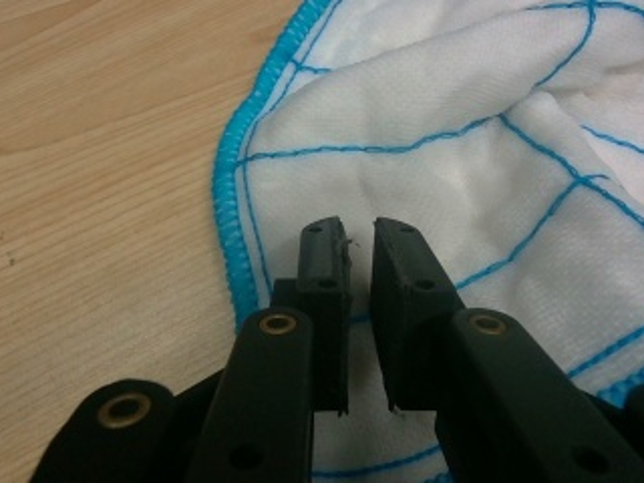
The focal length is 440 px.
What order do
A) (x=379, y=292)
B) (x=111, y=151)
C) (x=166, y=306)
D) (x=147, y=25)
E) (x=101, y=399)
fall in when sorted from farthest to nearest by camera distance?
(x=147, y=25) > (x=111, y=151) > (x=166, y=306) > (x=379, y=292) > (x=101, y=399)

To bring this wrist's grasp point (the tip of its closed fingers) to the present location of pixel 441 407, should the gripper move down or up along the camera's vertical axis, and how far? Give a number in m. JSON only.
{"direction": "down", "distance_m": 0.021}

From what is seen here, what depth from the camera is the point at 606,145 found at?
117 millimetres

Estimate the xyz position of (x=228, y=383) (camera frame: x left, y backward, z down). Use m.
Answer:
(0.013, -0.059, 0.019)

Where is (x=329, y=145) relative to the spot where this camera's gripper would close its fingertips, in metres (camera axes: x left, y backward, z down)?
(0.006, -0.005, -0.033)

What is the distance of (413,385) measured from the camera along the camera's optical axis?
0.079 meters

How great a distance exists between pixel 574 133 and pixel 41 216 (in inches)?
5.89

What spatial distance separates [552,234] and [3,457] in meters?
0.136

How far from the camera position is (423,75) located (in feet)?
0.387

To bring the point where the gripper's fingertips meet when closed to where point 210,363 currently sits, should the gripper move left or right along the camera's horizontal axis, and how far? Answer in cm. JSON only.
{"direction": "left", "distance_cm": 3.5}

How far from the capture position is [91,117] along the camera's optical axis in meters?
0.139

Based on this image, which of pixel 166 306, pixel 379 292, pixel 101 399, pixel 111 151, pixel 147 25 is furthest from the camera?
pixel 147 25

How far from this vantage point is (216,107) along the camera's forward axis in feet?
0.458

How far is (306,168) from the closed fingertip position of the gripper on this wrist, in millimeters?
30

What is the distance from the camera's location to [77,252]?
120 mm

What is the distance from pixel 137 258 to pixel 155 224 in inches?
0.43

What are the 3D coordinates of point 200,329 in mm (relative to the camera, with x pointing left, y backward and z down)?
(31, -110, 22)

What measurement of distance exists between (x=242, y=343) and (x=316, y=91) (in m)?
0.082

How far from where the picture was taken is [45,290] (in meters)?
0.115

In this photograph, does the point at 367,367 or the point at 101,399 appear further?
the point at 367,367

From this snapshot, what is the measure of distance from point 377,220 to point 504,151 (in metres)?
0.045

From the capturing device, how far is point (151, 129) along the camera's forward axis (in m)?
0.137

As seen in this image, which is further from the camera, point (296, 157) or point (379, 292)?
point (296, 157)

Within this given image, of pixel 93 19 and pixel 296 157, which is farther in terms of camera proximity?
pixel 93 19

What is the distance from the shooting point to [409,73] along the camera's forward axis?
0.118 meters

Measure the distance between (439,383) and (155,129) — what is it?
0.112m

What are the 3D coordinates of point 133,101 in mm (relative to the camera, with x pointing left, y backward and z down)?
(62, -142, -46)
